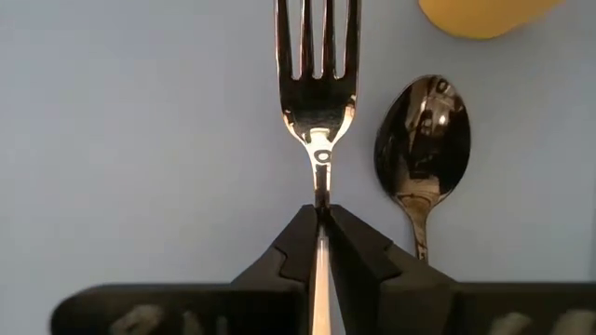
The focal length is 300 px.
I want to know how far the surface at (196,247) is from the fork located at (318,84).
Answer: approx 0.092 m
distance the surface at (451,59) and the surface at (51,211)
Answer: Around 0.199 m.
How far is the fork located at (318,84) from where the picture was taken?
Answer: Around 0.096 m.
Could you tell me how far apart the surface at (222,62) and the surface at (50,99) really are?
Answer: My estimate is 0.087 m.
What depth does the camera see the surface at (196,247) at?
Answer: Roughly 0.137 m from the viewpoint.
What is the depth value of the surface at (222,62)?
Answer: 0.140 m from the camera.
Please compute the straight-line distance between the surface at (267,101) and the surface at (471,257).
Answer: roughly 0.112 m
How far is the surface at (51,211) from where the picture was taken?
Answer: Its depth is about 0.143 m.
